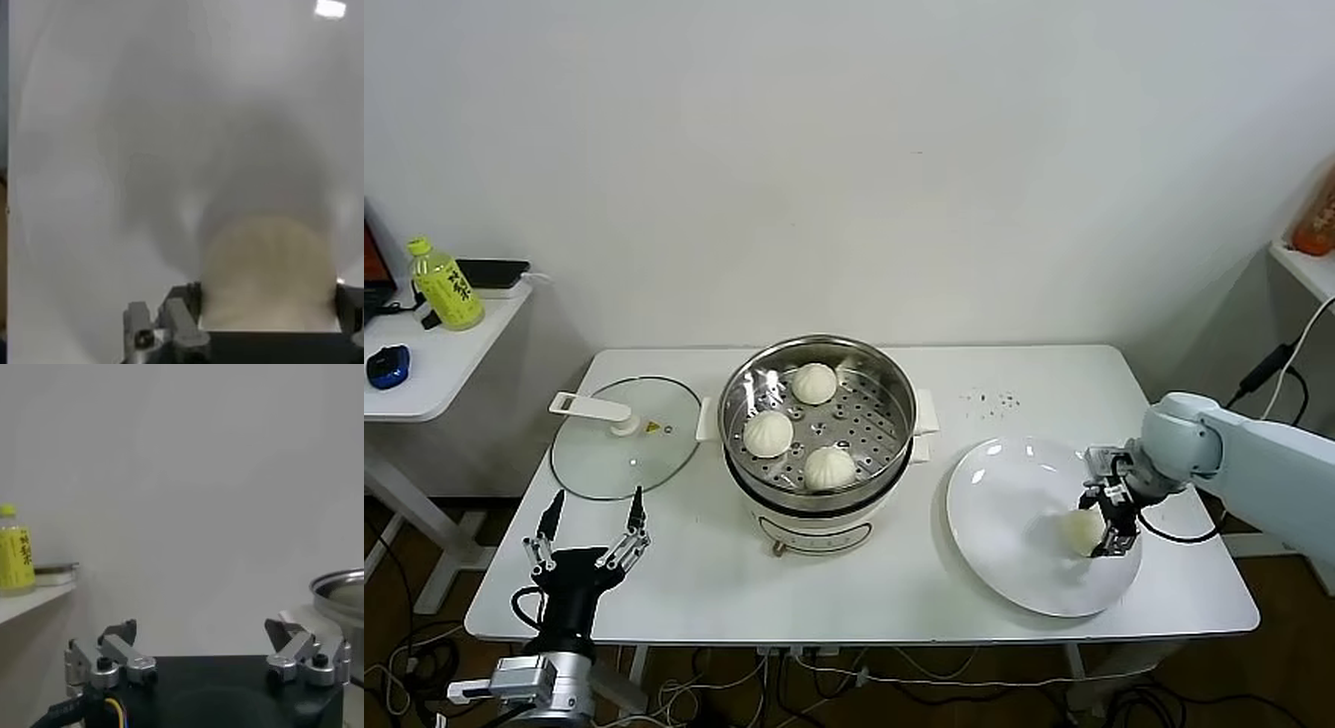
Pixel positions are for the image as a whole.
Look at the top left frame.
[request] Please compute the straight-line distance between point <330, 285> and the cream bun at <269, 264>. Answer in a sentence.
[reply] I get 4 cm.
[request] How far is the cream bun at <269, 264> from me, looking through this camera? Answer in a sentence.
[reply] That's 22 cm.
[request] Measure point <18, 266> to point <301, 114>, straight line. Tell me briefly.
[reply] Looks like 18 cm.
[request] How far away from the viewer does point <301, 114> sit? Answer in a sentence.
[reply] That's 23 cm.
[request] What's the depth to point <155, 149>? Tell me briefly.
[reply] Roughly 24 cm.
[request] Between point <18, 266> and point <330, 285>, which is at greater depth? Answer in a sentence.
[reply] Point <18, 266>, it's more distant.
